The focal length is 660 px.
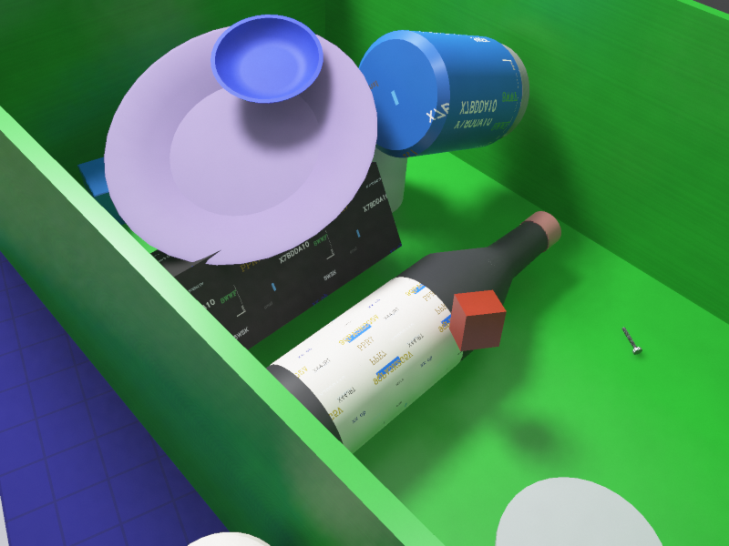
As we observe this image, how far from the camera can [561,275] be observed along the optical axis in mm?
563

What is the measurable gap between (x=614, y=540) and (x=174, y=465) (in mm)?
283

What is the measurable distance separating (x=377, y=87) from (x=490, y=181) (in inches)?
8.03

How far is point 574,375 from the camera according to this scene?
494 millimetres

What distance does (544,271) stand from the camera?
0.565 meters

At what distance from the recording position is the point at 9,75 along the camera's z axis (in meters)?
0.511

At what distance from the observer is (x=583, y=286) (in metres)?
0.556

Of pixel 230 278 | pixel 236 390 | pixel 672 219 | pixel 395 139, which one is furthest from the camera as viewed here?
pixel 672 219

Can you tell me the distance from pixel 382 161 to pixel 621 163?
0.194 metres

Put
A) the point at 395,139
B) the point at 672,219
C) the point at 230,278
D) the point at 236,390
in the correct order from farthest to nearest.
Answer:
the point at 672,219 → the point at 395,139 → the point at 230,278 → the point at 236,390

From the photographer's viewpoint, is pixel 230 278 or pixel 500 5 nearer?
pixel 230 278

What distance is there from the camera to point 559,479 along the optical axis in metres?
0.432

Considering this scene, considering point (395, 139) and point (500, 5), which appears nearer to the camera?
point (395, 139)

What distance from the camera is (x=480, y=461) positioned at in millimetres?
443

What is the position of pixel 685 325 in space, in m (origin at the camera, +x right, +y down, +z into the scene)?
(0.258, 0.042, 0.531)

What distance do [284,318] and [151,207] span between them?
4.70 inches

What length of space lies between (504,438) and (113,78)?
44.0 centimetres

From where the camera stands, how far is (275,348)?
0.499 m

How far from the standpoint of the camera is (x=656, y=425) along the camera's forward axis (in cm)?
46.8

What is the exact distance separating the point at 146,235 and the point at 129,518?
18.0 centimetres

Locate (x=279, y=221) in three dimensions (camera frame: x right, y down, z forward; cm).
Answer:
(-5.7, -3.4, 44.0)

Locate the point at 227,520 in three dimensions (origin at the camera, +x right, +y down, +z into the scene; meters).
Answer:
(-0.082, 0.148, 0.393)

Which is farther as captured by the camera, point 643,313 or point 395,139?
point 643,313
